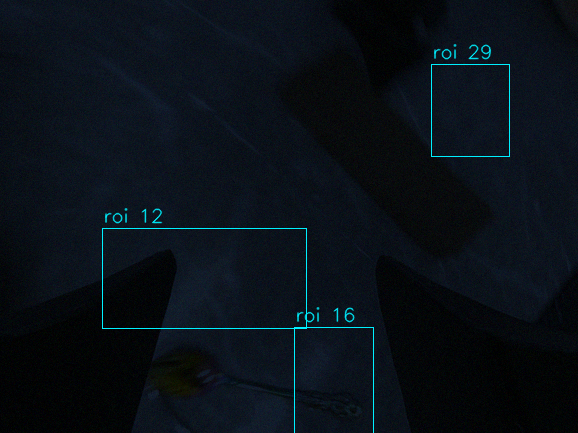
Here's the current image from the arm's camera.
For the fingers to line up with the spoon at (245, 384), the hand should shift 36 millimeters left.
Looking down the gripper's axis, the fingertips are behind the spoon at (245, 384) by 11 millimeters.
